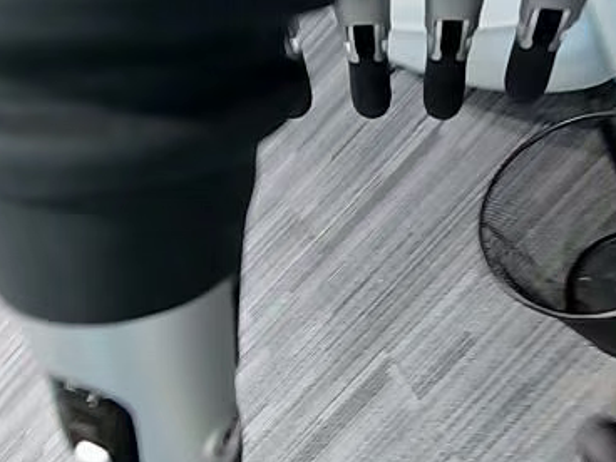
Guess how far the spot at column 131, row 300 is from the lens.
6.3cm
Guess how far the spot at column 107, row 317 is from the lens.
6.4cm
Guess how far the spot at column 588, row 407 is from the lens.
58.9cm
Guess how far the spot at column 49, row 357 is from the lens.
7.0cm
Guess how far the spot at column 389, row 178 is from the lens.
93.2cm
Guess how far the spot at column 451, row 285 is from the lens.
75.9cm
